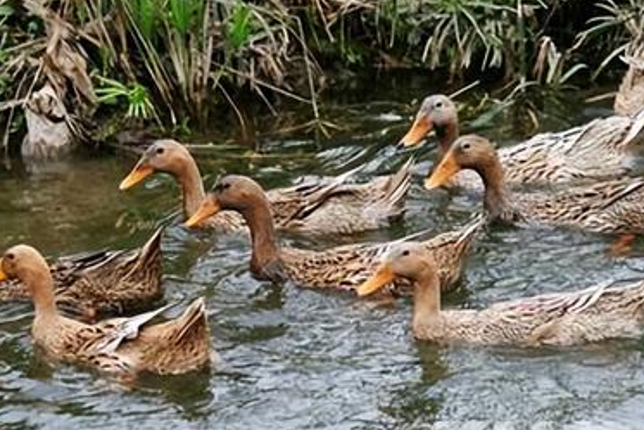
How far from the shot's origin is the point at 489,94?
40.7 ft

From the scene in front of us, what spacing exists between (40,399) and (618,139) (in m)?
4.35

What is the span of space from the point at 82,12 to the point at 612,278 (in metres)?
4.40

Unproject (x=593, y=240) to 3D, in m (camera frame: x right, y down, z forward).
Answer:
(1.44, 0.14, 9.78)

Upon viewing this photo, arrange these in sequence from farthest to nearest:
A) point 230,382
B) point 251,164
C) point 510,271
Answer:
point 251,164 → point 510,271 → point 230,382

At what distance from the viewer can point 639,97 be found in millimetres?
11540

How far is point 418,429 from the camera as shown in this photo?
740 centimetres

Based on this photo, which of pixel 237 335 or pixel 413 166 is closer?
pixel 237 335

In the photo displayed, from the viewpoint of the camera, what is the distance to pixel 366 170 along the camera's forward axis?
11.0 m

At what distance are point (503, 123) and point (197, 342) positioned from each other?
14.3 feet

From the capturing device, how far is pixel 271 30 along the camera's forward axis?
1213 cm

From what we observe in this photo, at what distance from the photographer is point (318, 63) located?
12.7 meters

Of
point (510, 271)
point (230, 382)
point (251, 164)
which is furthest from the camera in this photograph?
point (251, 164)

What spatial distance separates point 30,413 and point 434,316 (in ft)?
6.25

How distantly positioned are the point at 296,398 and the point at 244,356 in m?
0.66

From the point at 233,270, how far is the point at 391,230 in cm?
99

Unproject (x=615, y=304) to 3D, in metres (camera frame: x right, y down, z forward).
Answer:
(1.30, 0.40, 8.12)

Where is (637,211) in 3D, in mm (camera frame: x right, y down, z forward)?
(1672, -18, 9739)

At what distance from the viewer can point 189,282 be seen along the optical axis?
9493mm

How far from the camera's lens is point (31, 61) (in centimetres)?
1161

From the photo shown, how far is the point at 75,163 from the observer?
11.5 meters

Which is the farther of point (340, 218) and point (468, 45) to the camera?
point (468, 45)

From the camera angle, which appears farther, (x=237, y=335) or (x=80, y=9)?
(x=80, y=9)
